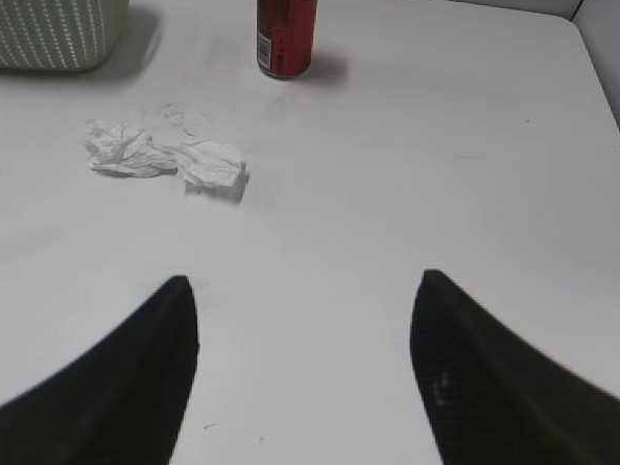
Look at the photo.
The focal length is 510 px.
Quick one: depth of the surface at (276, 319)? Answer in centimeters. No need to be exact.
Maybe 33 centimeters.
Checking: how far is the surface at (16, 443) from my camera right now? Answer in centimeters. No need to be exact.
The depth is 6 centimeters.
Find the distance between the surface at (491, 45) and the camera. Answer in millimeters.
The camera is 546 millimeters from the surface at (491, 45).
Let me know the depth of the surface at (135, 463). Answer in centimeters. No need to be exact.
The depth is 8 centimeters.
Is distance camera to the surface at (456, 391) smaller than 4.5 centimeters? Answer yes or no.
no
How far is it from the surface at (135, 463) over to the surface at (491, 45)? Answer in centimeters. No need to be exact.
It comes to 57 centimeters.
